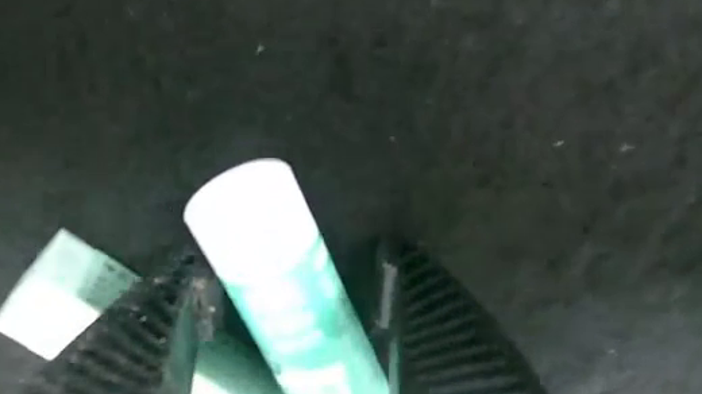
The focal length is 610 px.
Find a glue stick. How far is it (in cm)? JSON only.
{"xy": [249, 217], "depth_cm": 10.7}
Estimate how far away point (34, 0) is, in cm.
10.2
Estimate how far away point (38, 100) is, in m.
0.109
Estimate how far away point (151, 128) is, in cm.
11.1
